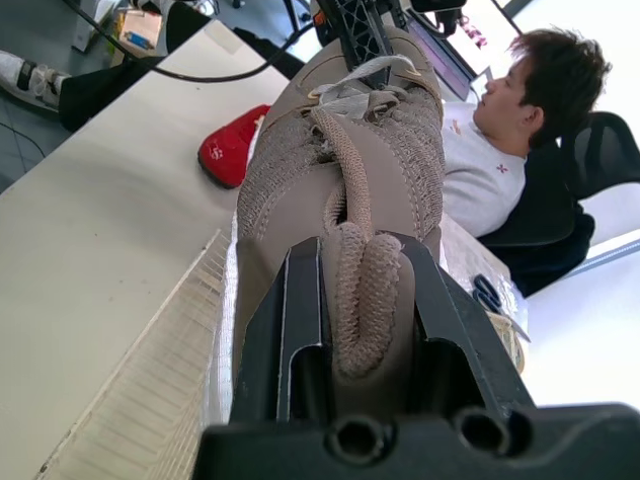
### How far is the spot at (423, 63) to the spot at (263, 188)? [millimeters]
120 mm

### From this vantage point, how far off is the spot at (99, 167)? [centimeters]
Depth: 39.8 cm.

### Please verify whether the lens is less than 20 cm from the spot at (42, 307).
No.

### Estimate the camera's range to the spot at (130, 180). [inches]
Roughly 16.2 in from the viewpoint.

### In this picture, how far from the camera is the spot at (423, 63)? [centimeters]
Its depth is about 19.2 cm.

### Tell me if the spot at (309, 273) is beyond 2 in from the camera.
Yes.

